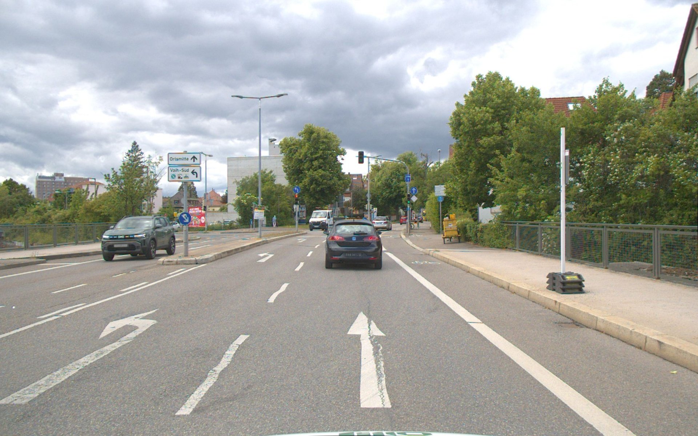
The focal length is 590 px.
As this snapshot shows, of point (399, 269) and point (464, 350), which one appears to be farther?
point (399, 269)

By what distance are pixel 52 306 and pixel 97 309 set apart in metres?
1.20

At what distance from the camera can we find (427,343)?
24.4ft

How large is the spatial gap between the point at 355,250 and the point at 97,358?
10737mm

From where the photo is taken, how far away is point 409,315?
31.3 ft

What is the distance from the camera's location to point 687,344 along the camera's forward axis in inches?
260

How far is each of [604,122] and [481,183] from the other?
8021 mm

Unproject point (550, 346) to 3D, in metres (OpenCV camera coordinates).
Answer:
(2.44, 1.58, 7.34)

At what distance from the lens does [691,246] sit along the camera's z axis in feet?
61.8

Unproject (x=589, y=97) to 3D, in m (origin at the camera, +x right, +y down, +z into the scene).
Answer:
(8.88, -4.19, 22.16)

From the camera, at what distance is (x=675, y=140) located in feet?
63.6

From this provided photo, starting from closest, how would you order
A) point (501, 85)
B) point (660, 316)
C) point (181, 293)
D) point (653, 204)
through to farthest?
1. point (660, 316)
2. point (181, 293)
3. point (653, 204)
4. point (501, 85)

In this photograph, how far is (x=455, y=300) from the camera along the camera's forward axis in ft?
37.1

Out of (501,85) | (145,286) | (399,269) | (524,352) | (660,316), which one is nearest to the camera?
(524,352)

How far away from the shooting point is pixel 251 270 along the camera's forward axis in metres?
17.2

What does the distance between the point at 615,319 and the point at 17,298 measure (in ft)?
36.5

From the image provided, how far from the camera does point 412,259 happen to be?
71.0 ft

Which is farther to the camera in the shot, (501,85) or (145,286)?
(501,85)

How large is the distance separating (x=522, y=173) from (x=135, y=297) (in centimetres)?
1696

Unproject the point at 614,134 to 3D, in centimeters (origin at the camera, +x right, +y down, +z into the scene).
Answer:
(898, -264, 2031)

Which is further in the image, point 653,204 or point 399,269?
point 653,204

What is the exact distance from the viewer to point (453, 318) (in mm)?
9148

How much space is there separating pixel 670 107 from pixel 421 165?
44.5 meters
